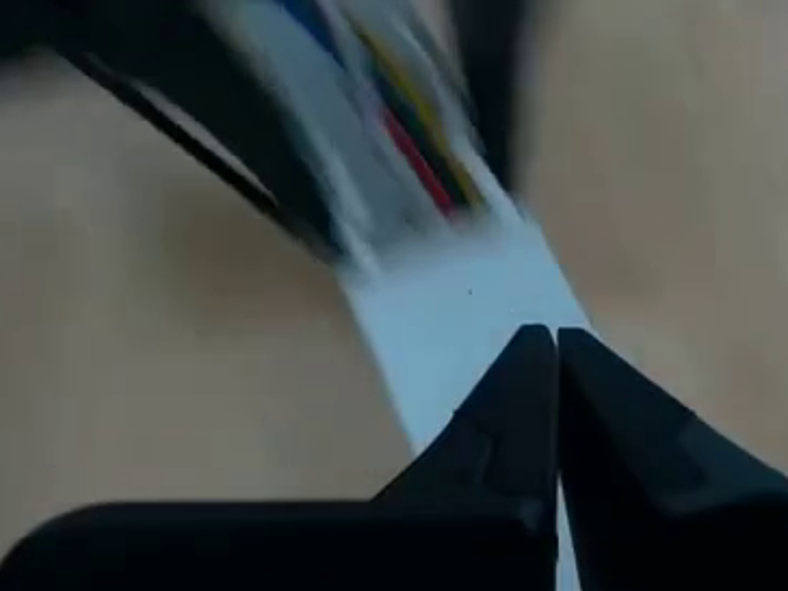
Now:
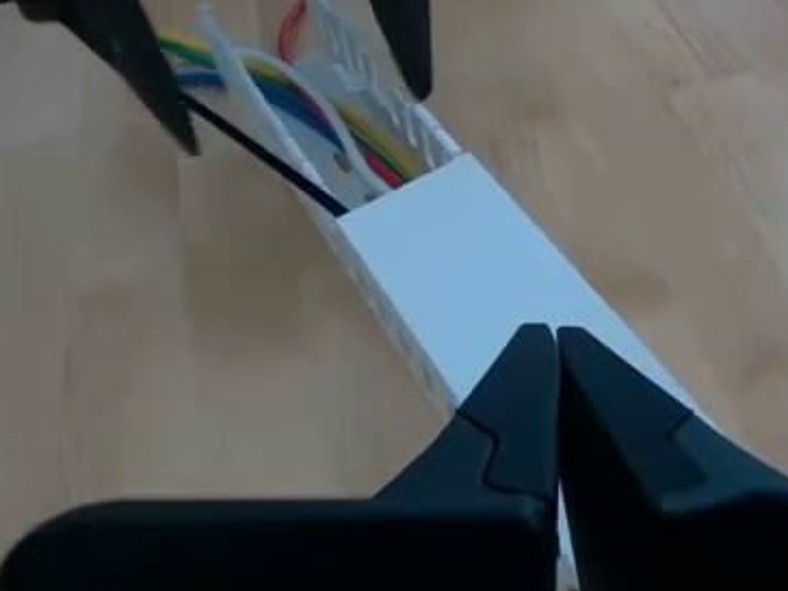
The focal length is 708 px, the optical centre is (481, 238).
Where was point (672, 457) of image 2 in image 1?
on the gripper
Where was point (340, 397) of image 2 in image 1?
[280, 376]
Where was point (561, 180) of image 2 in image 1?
[561, 134]
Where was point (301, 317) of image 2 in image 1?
[243, 272]
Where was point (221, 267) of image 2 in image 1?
[153, 197]
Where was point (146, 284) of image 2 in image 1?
[63, 209]
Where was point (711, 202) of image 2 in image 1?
[728, 185]
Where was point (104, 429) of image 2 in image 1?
[9, 385]
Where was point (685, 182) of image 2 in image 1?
[703, 156]
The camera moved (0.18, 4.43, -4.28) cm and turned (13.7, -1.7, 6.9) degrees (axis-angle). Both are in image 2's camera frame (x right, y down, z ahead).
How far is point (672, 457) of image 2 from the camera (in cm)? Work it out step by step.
In image 1: it moves with the camera, so can't triangulate
Depth ~ 6.5 cm
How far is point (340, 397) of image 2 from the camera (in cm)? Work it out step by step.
In image 1: (280, 376)
Lens distortion: small
Corrected for the turn = (280, 376) rotated by (-13.7, 1.7, -6.9) degrees = (317, 586)
Disparity in y = 586 - 397 = 189 px
Pixels from centre = 586 - 238 = 348 px
Depth = (focal length * move down - pixels from centre * move ahead) / disparity = (708 * 4.43 - 348 * (-4.28)) / 189 = (3136.44 - (-1489.44)) / 189 = 4625.88 / 189 = 24.5 cm
